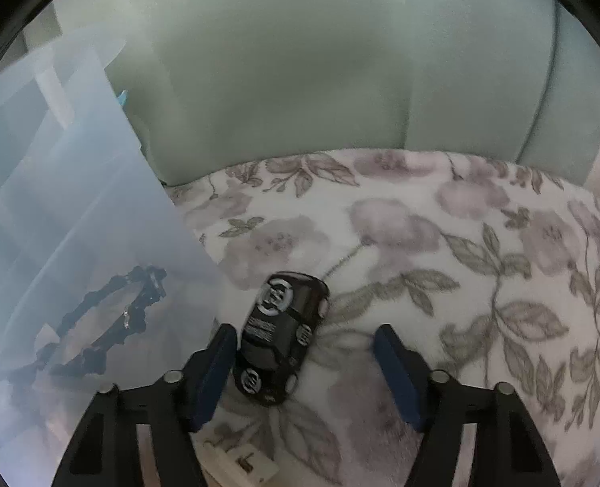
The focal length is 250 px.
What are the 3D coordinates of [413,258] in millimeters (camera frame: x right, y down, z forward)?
(76, 9, 152)

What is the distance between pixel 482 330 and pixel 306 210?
0.521 ft

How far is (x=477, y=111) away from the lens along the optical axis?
0.128 meters

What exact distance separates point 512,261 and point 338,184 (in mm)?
157

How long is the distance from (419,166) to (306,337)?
0.172 meters

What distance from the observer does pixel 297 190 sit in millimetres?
220

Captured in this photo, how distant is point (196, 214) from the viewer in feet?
0.745

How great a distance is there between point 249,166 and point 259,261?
0.115 meters

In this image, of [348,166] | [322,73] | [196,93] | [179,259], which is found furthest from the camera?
[348,166]

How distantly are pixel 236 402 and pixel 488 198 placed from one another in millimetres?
243

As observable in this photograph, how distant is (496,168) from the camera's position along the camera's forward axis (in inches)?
6.57

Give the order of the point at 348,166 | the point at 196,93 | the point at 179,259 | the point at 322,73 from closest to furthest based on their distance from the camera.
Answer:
the point at 179,259
the point at 322,73
the point at 196,93
the point at 348,166

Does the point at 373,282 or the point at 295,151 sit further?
the point at 295,151

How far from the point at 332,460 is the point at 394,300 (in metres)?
0.100

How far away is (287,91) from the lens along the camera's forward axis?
6.40 inches

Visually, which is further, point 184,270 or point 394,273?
point 394,273

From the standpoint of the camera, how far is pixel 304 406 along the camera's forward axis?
0.112 metres

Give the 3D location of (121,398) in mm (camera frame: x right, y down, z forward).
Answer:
(-66, 54, 58)

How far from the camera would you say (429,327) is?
12.1 centimetres

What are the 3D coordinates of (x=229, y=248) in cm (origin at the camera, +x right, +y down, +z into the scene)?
(-5.7, 0.4, 19.4)

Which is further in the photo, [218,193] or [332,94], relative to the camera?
[218,193]

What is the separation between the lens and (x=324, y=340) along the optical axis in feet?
0.439

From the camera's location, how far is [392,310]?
135 mm
